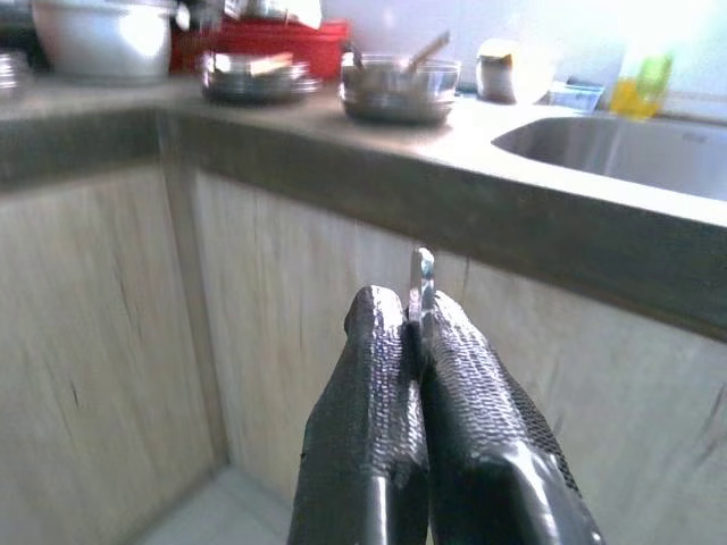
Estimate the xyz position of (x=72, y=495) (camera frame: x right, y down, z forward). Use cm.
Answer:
(-47.5, 37.6, 75.6)

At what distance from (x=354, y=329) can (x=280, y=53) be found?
2.976 ft

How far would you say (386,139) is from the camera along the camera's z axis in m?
0.498

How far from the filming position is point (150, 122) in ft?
2.135

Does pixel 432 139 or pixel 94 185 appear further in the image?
pixel 94 185

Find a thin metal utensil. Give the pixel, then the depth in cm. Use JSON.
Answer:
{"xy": [423, 269], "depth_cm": 8.4}

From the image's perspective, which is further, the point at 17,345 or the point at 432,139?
the point at 17,345

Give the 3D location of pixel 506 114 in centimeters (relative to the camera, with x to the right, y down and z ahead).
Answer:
(21.4, -22.8, 69.2)

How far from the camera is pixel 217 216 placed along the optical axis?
2.305ft

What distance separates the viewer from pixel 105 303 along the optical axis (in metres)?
0.684

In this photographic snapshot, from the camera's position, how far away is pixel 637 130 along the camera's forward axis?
73.9 cm

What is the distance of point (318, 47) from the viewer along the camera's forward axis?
2.895 ft

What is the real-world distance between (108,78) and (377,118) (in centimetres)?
53.7

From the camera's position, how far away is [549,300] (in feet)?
1.379

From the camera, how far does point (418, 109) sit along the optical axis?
544mm

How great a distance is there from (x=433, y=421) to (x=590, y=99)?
0.835 metres

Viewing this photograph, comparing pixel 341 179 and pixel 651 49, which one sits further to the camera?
pixel 651 49

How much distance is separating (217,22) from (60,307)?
0.604m
